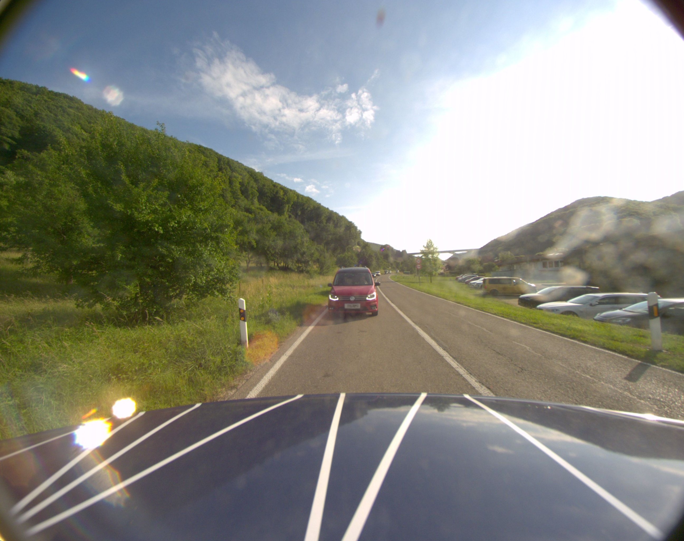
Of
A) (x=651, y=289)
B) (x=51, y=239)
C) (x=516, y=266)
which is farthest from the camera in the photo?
(x=516, y=266)

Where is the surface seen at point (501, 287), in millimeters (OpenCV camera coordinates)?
(16440, 1425, 24975)

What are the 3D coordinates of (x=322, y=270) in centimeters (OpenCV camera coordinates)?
(-342, -39, 3995)

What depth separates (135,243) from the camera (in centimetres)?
770

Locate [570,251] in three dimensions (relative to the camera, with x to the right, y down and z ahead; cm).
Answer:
(3326, -311, 3513)

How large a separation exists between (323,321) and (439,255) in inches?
1562

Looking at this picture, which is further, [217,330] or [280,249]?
[280,249]

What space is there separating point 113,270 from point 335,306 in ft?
20.2

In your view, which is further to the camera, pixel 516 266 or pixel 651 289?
pixel 516 266

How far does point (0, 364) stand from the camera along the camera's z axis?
14.9 feet

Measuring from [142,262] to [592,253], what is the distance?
4427 cm

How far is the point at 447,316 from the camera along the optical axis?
8903mm

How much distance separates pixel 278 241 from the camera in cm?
3259

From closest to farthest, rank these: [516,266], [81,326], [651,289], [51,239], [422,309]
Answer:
[81,326] → [422,309] → [51,239] → [651,289] → [516,266]

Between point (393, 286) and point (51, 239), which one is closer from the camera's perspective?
point (51, 239)

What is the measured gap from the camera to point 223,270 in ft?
32.5

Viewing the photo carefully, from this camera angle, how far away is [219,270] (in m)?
9.04

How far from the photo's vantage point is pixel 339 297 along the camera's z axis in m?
8.06

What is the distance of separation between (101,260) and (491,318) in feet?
41.7

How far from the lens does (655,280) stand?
20008mm

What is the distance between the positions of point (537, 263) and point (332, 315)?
203 ft

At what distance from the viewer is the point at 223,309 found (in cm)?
1009

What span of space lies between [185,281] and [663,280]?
3342 centimetres
